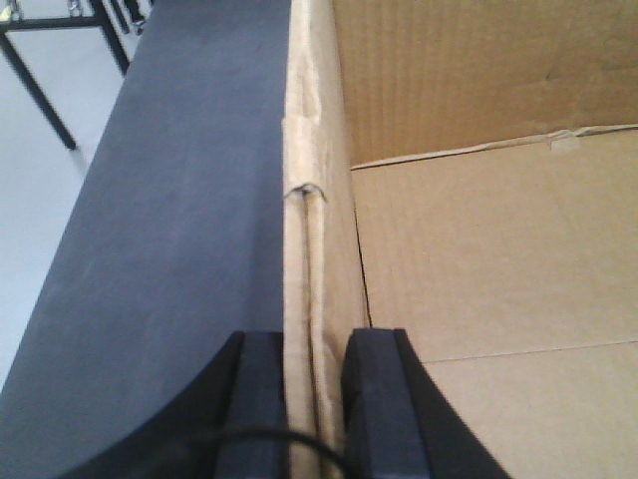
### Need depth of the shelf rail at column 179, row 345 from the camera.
not found

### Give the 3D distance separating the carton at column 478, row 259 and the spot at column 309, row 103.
21.6 centimetres

